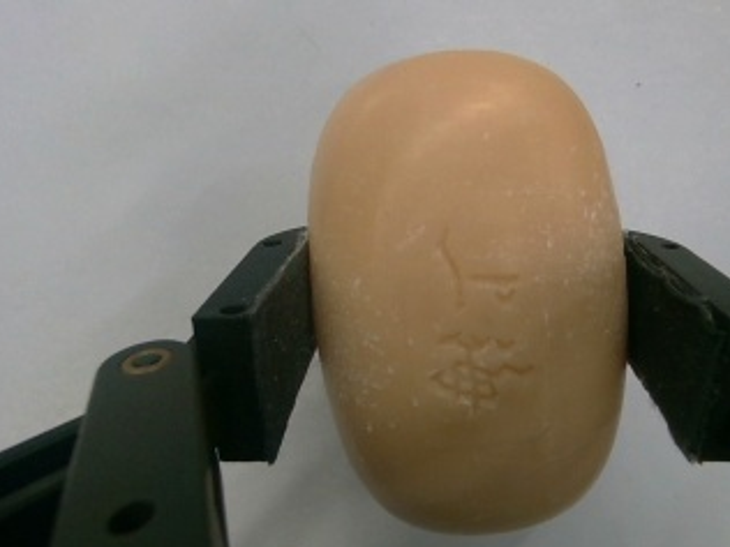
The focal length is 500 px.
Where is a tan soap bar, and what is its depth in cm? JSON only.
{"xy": [465, 227], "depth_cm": 8.1}
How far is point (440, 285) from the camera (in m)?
0.081
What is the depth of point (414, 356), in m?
0.083
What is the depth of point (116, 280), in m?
0.142
